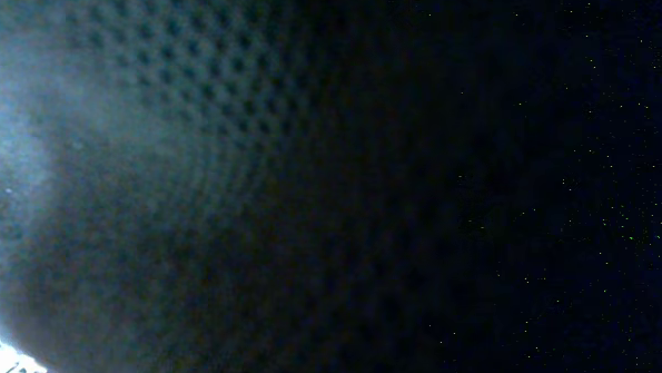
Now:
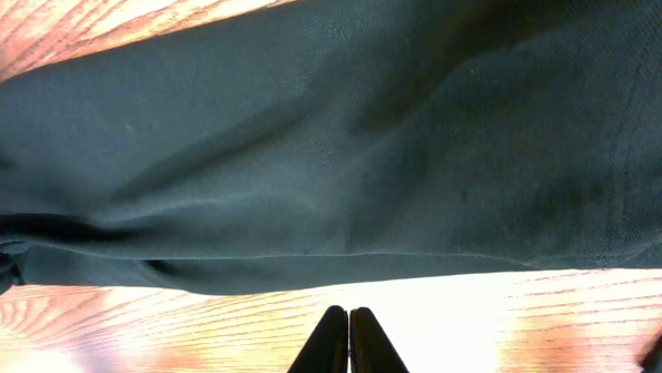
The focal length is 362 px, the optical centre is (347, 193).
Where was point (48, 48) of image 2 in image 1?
out of view
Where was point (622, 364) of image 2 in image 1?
out of view
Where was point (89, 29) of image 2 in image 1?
out of view
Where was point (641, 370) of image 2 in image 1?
out of view
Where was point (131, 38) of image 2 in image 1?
out of view
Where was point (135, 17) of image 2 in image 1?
out of view
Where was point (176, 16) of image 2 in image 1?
out of view
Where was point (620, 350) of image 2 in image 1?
out of view
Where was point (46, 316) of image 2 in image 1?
out of view
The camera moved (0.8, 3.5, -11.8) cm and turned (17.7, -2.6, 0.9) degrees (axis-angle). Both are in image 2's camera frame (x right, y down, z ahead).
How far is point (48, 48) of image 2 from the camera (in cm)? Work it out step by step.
Same point in image 1: out of view, so can't triangulate
Estimated depth ~ 18.4 cm
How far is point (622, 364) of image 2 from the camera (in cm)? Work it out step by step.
Same point in image 1: out of view, so can't triangulate
Estimated depth ~ 20.8 cm
